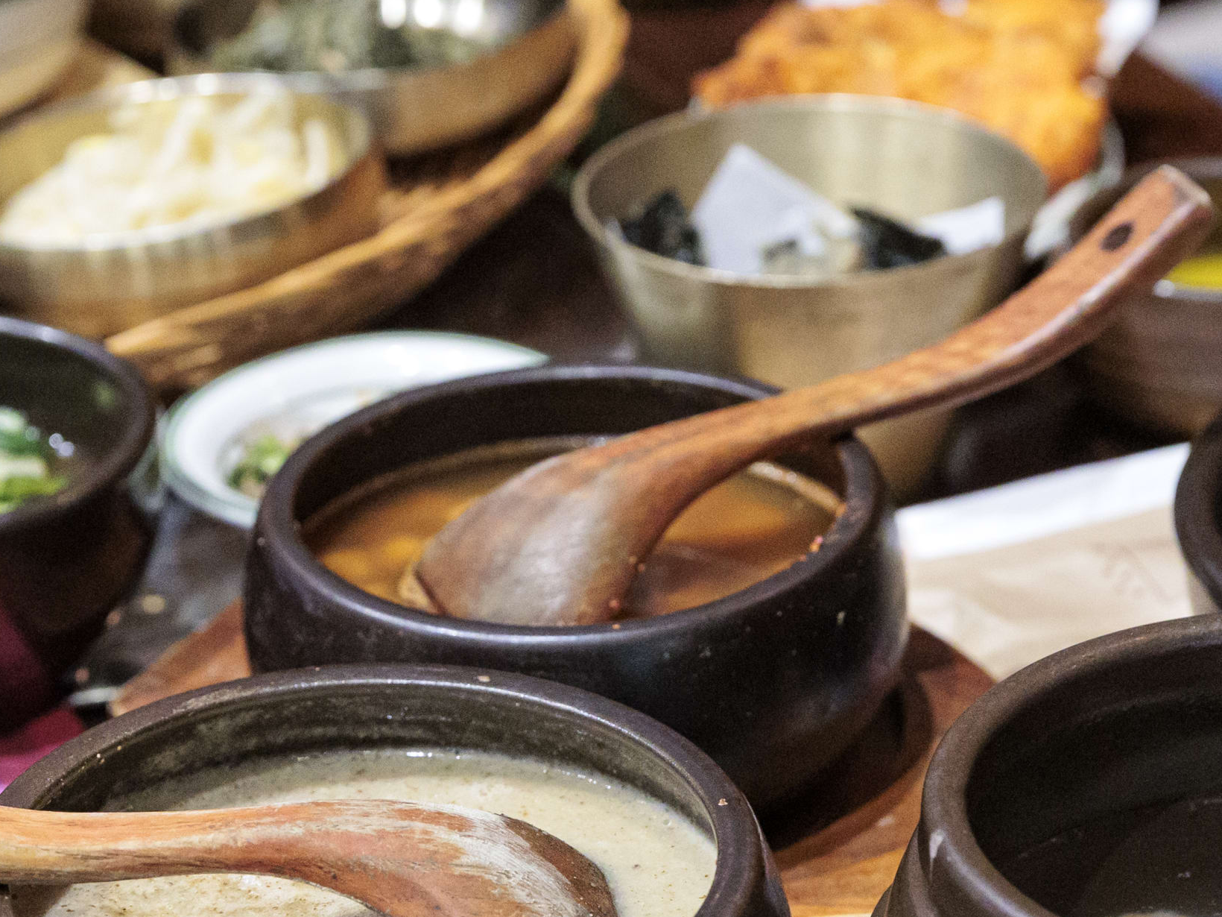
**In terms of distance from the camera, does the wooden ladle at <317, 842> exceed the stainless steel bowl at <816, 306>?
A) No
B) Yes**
A

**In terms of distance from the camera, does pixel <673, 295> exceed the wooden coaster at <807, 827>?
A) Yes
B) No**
A

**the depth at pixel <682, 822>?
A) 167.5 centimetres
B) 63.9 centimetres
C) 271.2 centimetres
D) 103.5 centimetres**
B

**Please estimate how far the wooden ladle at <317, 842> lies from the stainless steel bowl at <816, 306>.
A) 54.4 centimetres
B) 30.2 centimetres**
B

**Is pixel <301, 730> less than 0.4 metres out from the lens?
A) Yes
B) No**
B

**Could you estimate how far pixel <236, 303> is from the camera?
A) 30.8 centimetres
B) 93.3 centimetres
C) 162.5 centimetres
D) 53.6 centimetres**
B

